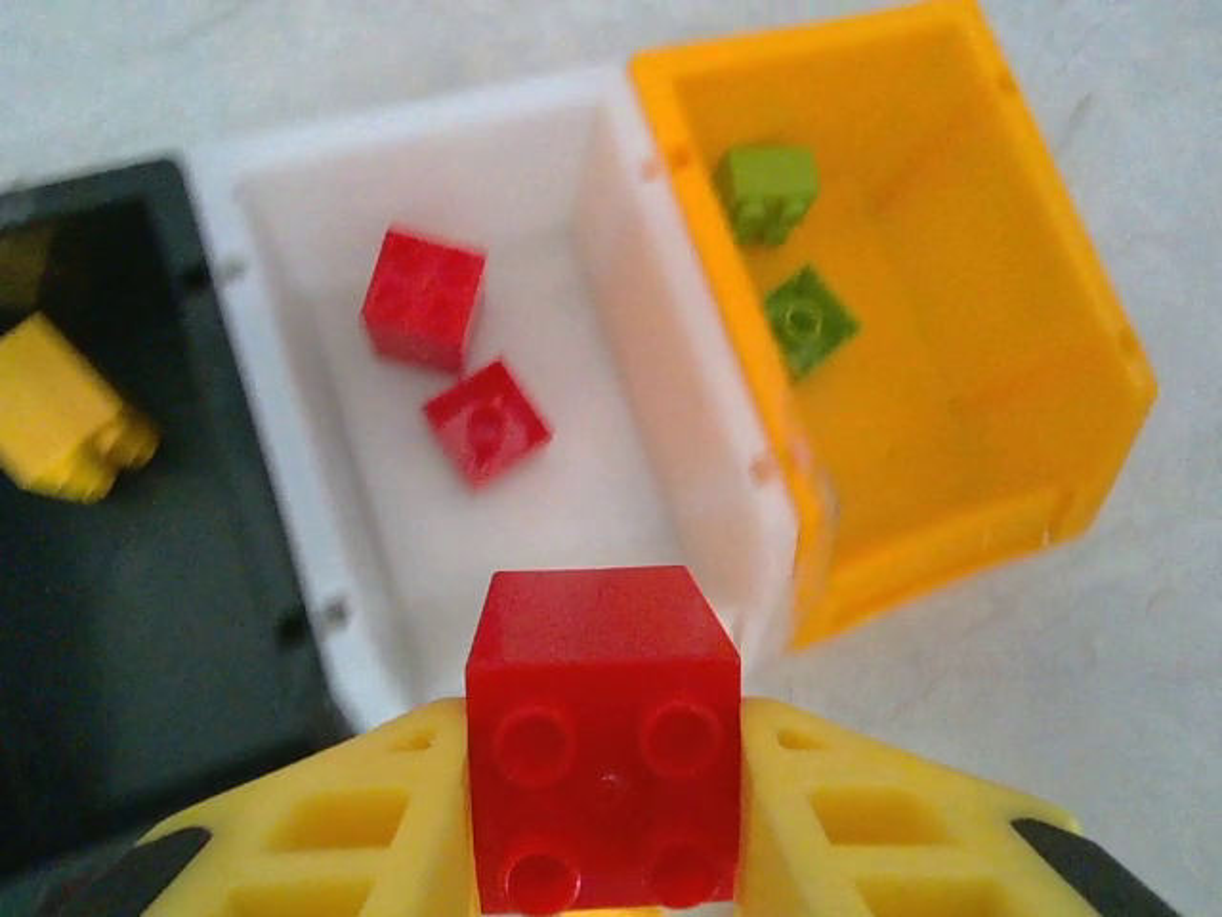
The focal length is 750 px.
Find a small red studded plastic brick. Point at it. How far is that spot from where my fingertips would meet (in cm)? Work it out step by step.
Where the fingertips would meet: at (606, 744), depth ≈ 9.3 cm
Small red studded plastic brick: at (604, 707), depth ≈ 7.9 cm
Ahead = object depth - fingertip depth = 7.9 - 9.3 = -1.4 cm
Right of the fingertips ≈ 0.0 cm
Down from the fingertips ≈ -0.9 cm
Straight-line distance = √(ahead² + right² + down²) = √((-1.4)² + 0.0² + (-0.9)²) = 1.7 cm
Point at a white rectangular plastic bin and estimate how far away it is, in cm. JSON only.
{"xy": [631, 363], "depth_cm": 26.0}
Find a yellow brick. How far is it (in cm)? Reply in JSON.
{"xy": [67, 407], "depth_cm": 21.3}
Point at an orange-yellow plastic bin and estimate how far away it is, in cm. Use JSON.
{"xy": [955, 325], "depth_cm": 27.6}
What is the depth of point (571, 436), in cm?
26.8
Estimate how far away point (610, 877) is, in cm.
8.1
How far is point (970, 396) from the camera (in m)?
0.28
